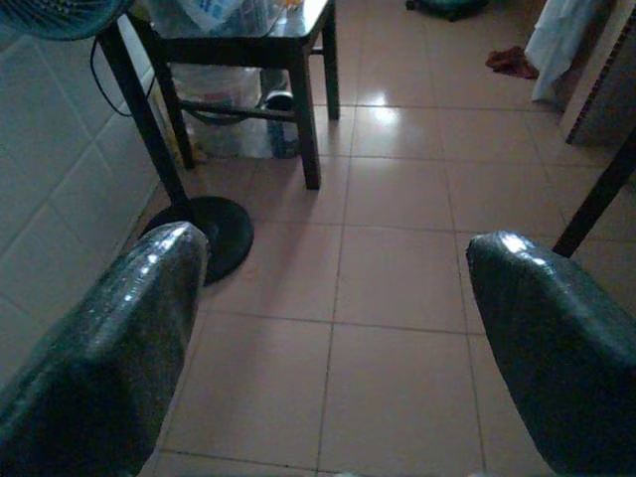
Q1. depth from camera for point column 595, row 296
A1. Estimated at 6.6 centimeters.

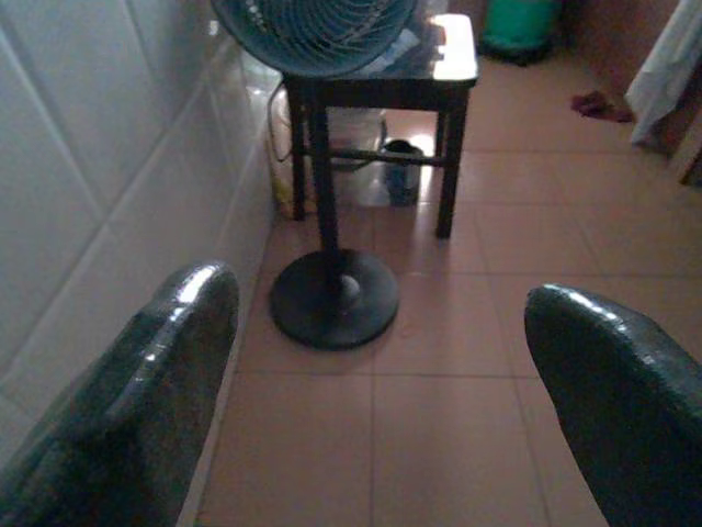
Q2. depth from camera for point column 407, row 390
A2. Estimated at 85.9 centimeters.

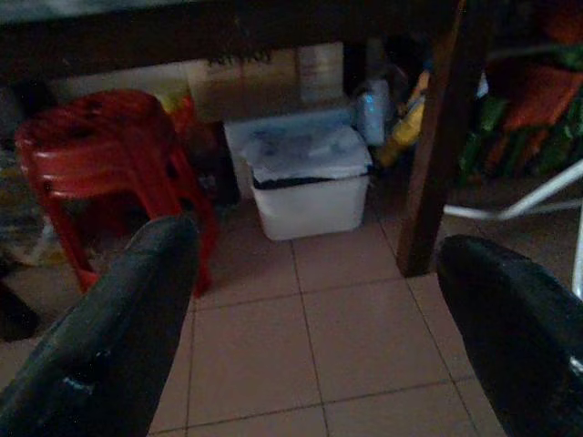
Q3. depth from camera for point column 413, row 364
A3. Estimated at 82.5 centimeters.

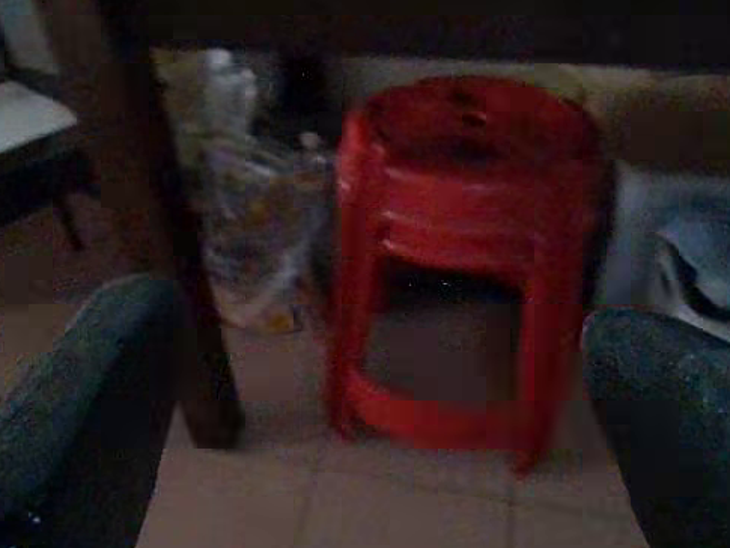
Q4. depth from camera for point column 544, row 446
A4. Estimated at 87.1 centimeters.

